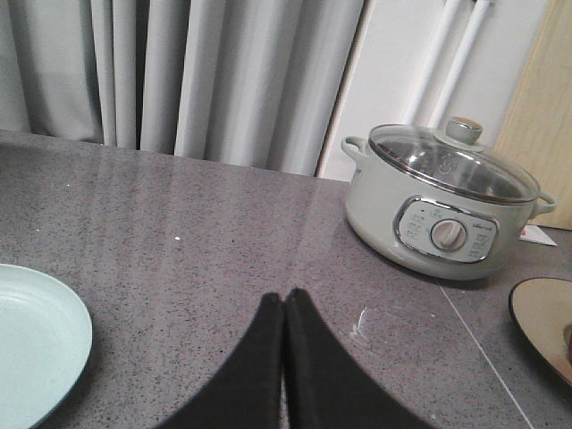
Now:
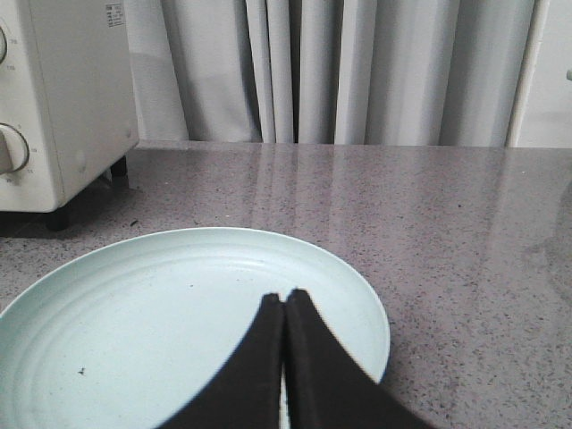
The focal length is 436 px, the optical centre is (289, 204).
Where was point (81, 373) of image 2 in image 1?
out of view
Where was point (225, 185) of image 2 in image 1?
[41, 196]
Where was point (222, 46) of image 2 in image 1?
[66, 47]
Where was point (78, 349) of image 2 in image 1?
out of view
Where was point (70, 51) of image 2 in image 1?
out of view
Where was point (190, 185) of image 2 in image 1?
[6, 194]
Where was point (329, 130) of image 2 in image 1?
[169, 137]
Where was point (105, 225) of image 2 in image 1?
out of view
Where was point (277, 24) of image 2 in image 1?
[120, 41]
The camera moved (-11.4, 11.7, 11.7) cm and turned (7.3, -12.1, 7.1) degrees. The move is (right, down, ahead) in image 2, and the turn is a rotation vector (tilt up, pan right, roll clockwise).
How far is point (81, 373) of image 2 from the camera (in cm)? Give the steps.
Match in image 1: out of view, so can't triangulate
Estimated depth ≈ 22.2 cm
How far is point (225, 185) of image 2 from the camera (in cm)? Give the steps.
Match in image 1: (41, 196)
Lens distortion: small
With the camera's turn undone = (41, 196) rotated by (-7.3, 12.1, -7.1) degrees = (154, 273)
Parallax in y = 273 - 185 = 88 px
Pixels from centre = 273 - 204 = 69 px
Depth = (focal length * move down - pixels from centre * move ahead) / parallax = (436 * 11.7 - 69 * 11.7) / 88 = (5101.2 - 807.3) / 88 = 4293.9 / 88 = 48.8 cm
